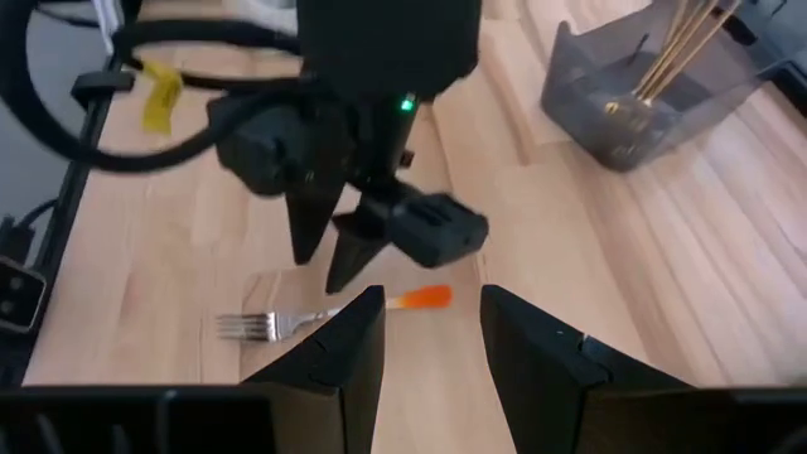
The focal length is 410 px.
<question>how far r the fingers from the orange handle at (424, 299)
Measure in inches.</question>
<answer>8.2 in</answer>
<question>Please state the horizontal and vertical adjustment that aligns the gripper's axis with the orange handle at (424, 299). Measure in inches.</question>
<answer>0.3 in right / 4.1 in down</answer>
